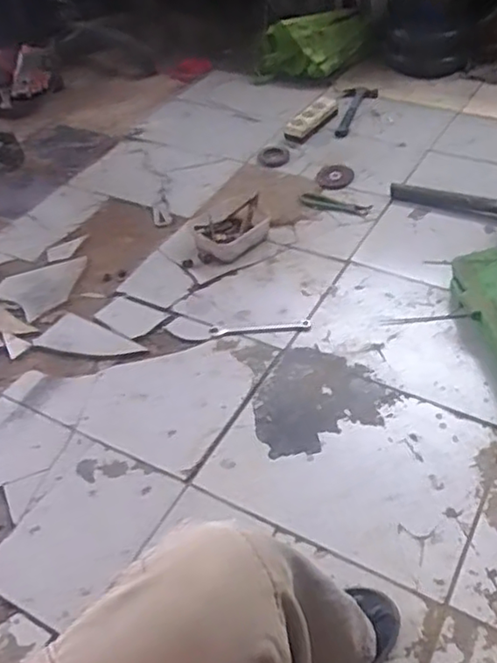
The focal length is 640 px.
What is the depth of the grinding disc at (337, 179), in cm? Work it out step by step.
Edge pixels: (315, 178), (354, 176)
Real span ≈ 9.6 cm
Span in the image = √((354 - 315)² + (178 - 176)²) = 39 px
Depth = focal length × real span / span in the image = 640 × 9.6 / 39 = 157.5 cm
